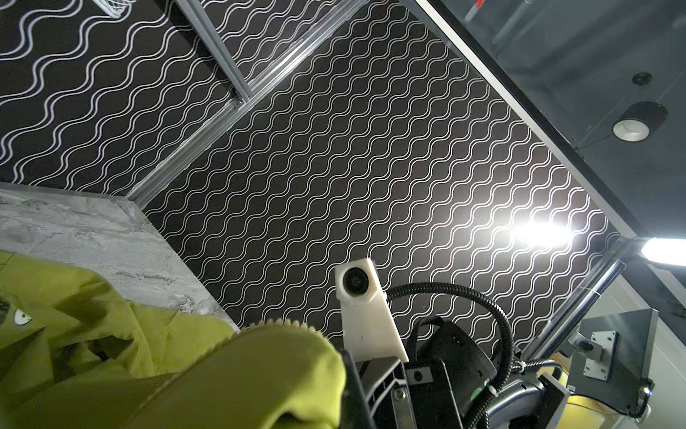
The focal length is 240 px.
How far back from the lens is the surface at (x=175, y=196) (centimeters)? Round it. About 61 cm
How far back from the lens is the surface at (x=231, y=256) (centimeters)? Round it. About 61 cm
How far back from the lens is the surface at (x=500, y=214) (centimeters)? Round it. About 64 cm
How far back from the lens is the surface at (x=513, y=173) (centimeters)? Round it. About 64 cm
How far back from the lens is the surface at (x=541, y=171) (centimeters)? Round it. About 65 cm
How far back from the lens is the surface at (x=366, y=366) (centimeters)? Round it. About 17 cm
